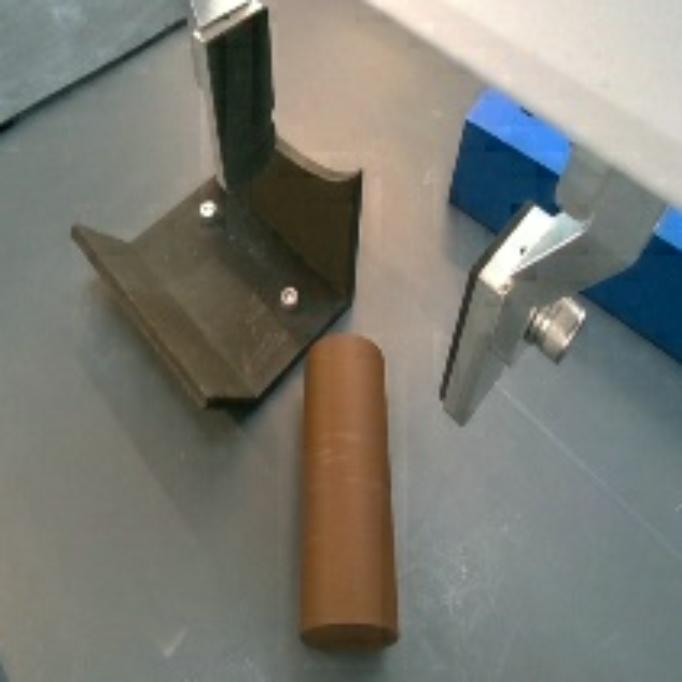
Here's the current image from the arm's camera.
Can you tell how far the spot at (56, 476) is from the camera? Approx. 9.6 in
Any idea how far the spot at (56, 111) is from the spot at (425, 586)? Approx. 14.3 in
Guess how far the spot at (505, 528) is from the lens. Approx. 9.6 in
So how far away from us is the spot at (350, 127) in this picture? Approx. 14.9 in
